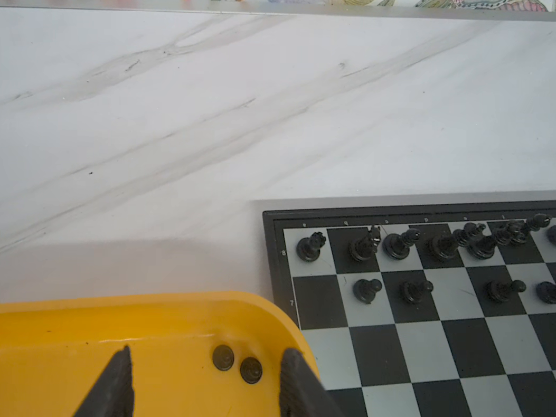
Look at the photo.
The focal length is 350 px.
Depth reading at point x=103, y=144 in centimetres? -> 30.7
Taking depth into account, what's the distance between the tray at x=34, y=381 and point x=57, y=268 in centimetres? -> 7.4
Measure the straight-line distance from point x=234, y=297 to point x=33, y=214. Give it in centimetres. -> 18.9
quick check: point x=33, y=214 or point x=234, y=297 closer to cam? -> point x=234, y=297
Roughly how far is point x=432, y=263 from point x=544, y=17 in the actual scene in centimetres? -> 43.6
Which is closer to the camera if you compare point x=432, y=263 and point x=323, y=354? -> point x=323, y=354
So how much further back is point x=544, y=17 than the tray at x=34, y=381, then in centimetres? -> 31.9
